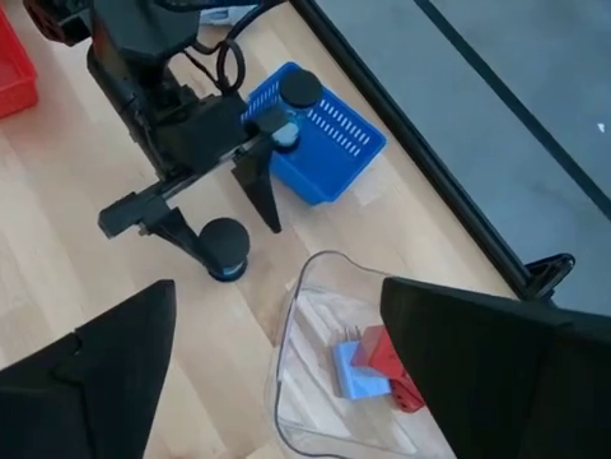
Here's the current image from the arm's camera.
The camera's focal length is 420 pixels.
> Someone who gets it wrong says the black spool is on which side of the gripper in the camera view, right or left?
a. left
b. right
a
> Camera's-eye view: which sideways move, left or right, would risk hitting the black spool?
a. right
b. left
a
